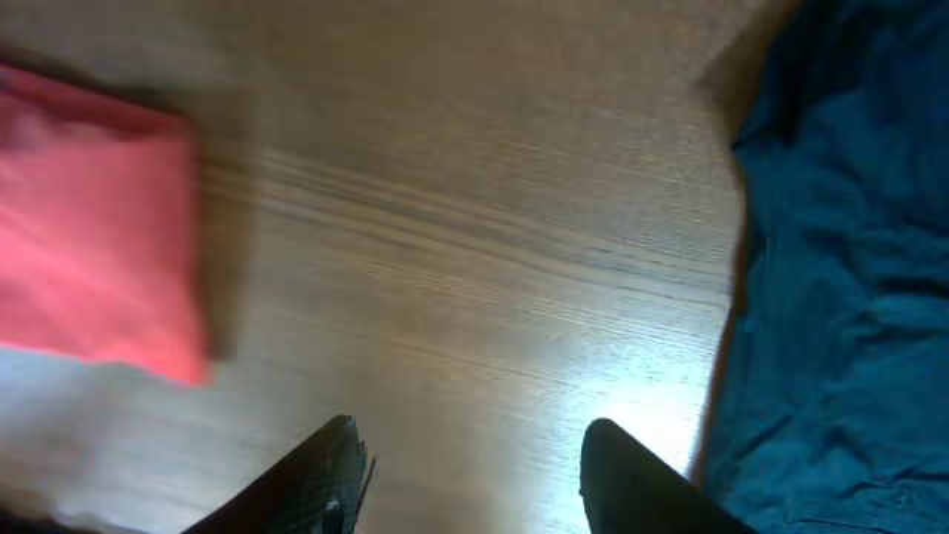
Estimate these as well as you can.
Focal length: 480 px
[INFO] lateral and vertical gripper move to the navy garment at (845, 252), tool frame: Right by 7.8 inches, down by 1.1 inches.
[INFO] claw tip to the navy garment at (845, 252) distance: 10.1 inches.
